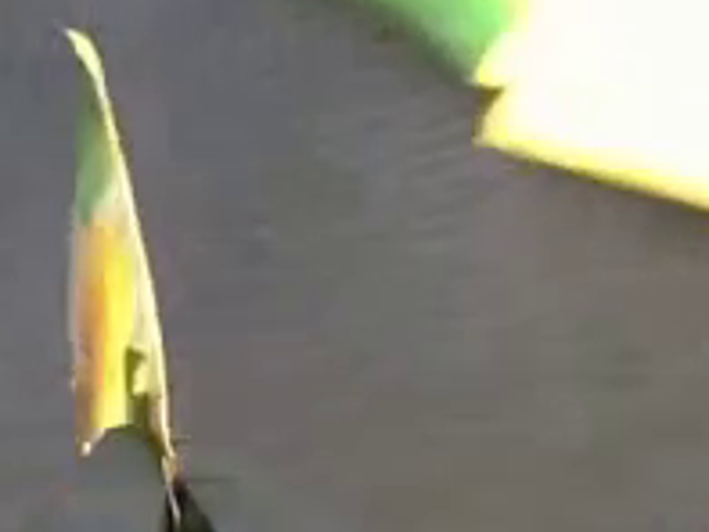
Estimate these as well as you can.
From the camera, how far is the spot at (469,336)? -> 207 millimetres
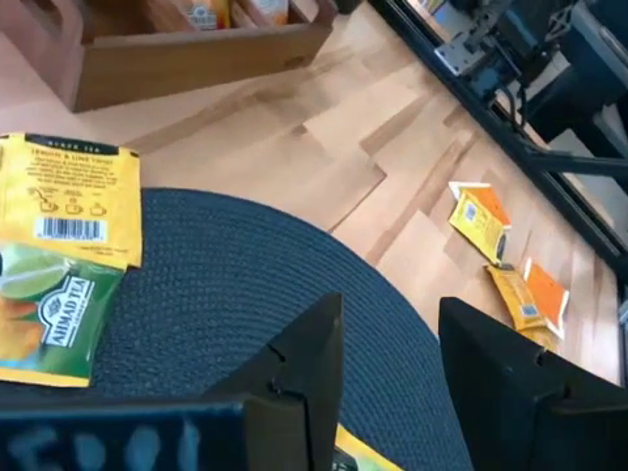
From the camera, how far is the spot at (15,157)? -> 228 millimetres
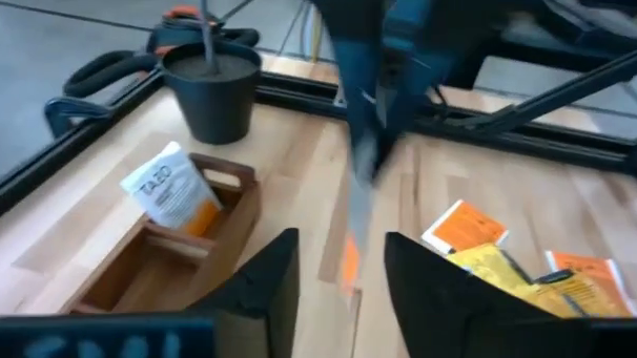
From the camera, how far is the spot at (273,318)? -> 66 millimetres
